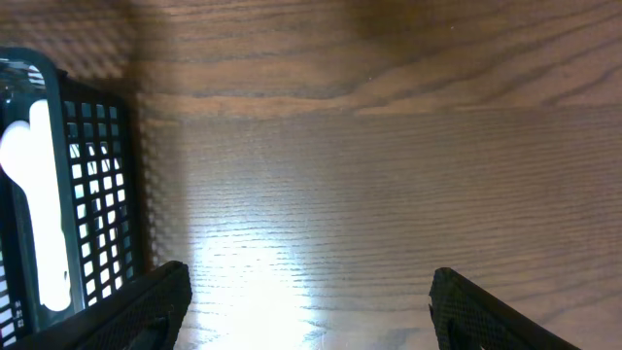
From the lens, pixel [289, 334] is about 270 millimetres away.
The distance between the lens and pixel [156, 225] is 261 millimetres.
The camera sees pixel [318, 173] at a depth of 249 millimetres.
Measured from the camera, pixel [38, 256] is 256 millimetres away.
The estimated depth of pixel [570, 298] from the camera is 255 millimetres.
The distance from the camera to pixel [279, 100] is 243 millimetres.
